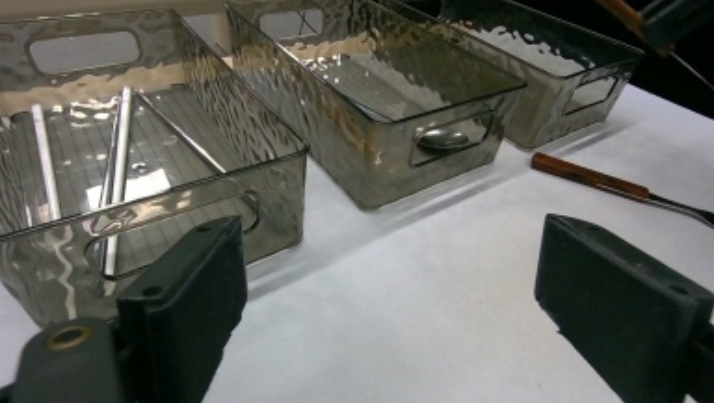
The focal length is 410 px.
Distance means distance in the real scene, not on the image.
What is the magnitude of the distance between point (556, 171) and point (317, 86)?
225mm

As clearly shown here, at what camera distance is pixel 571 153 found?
0.40 metres

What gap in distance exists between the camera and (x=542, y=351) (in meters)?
0.23

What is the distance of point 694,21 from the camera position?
279 mm

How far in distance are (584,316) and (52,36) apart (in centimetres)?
42.4

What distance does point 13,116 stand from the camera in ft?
1.15

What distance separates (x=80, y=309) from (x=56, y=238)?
0.05 m

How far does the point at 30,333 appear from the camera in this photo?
0.694 ft

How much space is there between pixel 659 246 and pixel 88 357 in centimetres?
36.8

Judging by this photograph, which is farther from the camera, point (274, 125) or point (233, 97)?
point (233, 97)

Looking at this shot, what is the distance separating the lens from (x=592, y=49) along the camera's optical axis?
44.6 cm

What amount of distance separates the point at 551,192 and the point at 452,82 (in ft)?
0.45

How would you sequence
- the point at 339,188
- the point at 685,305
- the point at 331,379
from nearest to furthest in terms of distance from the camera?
1. the point at 685,305
2. the point at 331,379
3. the point at 339,188

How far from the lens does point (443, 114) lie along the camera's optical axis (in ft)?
0.91

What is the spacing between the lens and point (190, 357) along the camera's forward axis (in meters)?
0.07

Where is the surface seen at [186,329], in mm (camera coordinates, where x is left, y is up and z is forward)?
(29, -22, 68)

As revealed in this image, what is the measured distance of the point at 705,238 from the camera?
317 mm

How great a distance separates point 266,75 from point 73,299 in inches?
9.75

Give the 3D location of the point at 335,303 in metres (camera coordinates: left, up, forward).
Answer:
(0.013, -0.062, 0.242)

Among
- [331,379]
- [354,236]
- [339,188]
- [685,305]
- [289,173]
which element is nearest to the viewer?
[685,305]

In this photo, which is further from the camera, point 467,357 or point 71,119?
point 71,119

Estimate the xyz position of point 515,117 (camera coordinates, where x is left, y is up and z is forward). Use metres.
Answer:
(-0.152, 0.080, 0.386)

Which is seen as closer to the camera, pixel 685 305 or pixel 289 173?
pixel 685 305
